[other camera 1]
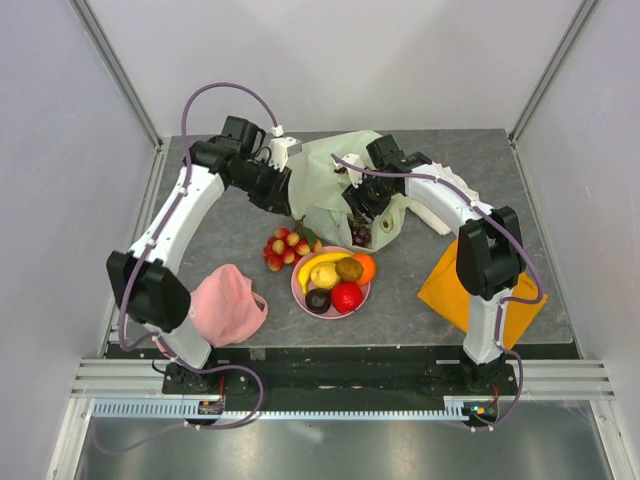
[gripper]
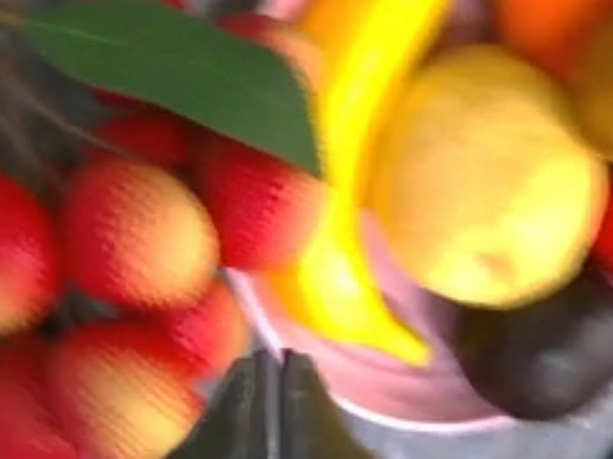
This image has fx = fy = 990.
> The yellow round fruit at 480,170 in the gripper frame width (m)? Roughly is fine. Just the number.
0.08
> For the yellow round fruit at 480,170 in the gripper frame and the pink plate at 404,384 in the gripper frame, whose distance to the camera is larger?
pink plate
